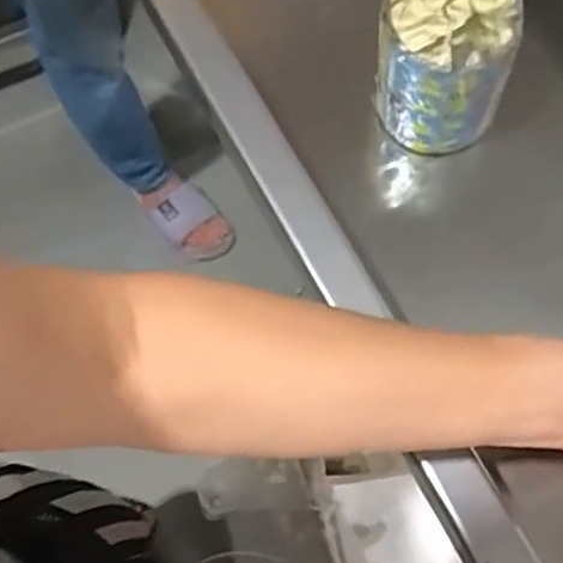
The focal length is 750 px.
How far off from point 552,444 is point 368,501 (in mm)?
421

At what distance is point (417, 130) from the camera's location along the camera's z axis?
0.54 m

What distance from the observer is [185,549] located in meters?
1.26

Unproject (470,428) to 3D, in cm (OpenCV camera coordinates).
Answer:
(8.9, 7.0, 34.3)

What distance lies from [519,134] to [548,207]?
97 millimetres

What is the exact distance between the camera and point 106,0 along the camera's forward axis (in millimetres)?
1006

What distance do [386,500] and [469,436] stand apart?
42.6 cm

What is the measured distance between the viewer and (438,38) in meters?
0.48

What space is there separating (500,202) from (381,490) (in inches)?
16.55

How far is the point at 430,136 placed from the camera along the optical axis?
53.4 cm

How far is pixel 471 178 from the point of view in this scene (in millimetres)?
958

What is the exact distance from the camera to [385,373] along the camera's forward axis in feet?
1.09

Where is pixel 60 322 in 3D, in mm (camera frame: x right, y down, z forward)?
(-84, 17, 293)

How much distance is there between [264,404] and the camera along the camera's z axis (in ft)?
1.06

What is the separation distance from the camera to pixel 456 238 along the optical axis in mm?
1007

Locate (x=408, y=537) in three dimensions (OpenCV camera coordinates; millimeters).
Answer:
(131, 263, 733)
